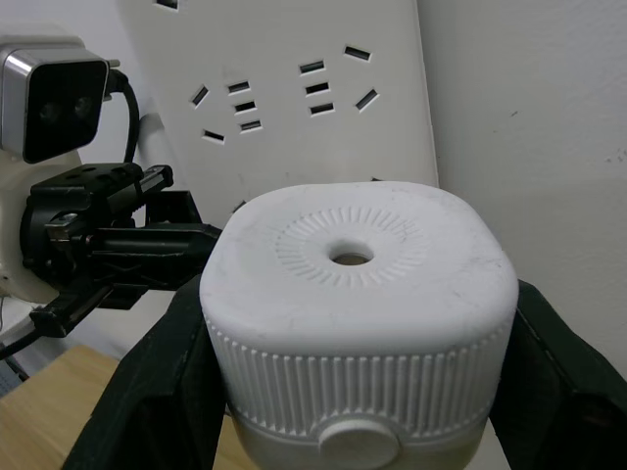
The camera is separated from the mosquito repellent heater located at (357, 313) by 5.9 centimeters.
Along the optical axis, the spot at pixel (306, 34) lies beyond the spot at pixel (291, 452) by 4.9 centimeters.
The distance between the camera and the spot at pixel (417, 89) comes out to 11.5 centimeters.
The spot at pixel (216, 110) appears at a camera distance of 13.7 centimeters.
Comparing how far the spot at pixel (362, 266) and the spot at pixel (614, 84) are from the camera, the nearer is the spot at pixel (362, 266).
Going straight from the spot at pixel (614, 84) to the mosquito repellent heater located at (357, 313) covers 11.0 centimeters.
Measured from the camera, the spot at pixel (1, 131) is 12.6 centimeters away.
